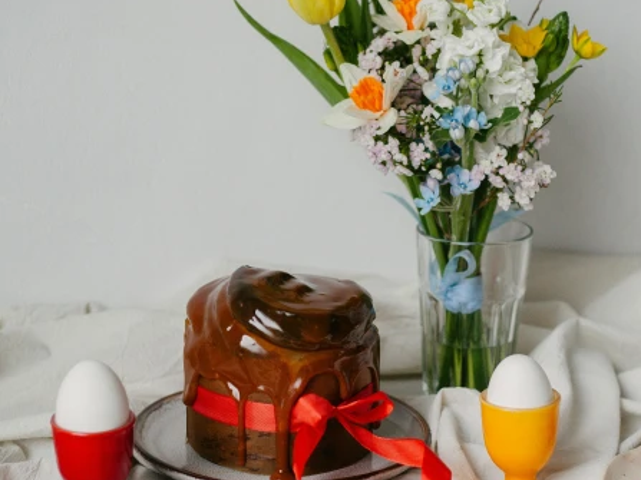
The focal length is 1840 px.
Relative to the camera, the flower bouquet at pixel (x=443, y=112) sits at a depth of 1.20 meters.
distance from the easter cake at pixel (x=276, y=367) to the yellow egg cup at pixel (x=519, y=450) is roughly 0.16 meters
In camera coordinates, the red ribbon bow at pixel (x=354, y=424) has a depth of 1.16 meters.
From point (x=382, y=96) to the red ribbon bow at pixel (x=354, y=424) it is 0.21 meters.
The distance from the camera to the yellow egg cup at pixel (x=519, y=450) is 1.13 meters.
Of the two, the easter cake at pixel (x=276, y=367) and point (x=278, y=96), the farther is point (x=278, y=96).
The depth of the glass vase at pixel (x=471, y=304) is 1.26 meters.
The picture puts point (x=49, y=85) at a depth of 1.36 meters.
